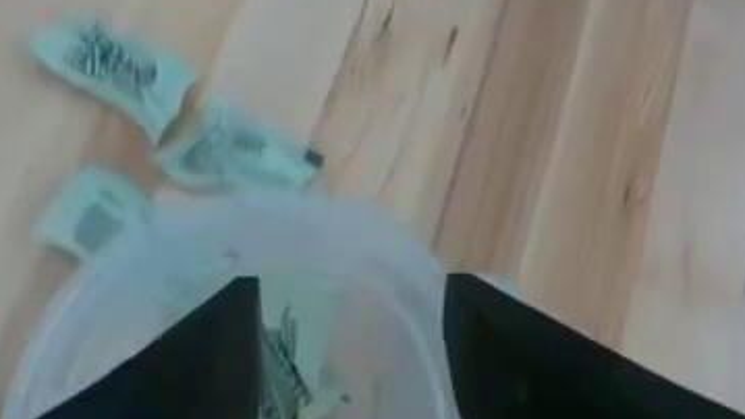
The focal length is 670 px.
- To put the green-and-white sachet at [227, 154] at the image centre by turning the camera, should the camera turn left or right? Format: JSON
- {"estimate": "left"}
- With scissors working up from the picture's bottom, which of the green-white sachet at [135, 77] or the green-and-white sachet at [227, 154] do they reach first? Format: JSON
- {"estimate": "the green-and-white sachet"}
- Of the two upright gridlines in a rule-of-thirds overlay, which one, left or right, is more distant from the green-white sachet at [135, 77]? Format: JSON
- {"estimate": "right"}
- If the green-white sachet at [135, 77] were shoved to the right across the picture, would it head toward the edge or the middle? Format: JSON
- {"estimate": "the middle"}
- In a NumPy image array indexed as img[row, col] with row 0 at the top, is the row index of the green-white sachet at [135, 77] larger than that of the green-and-white sachet at [227, 154]? Format: JSON
- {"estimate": "no"}
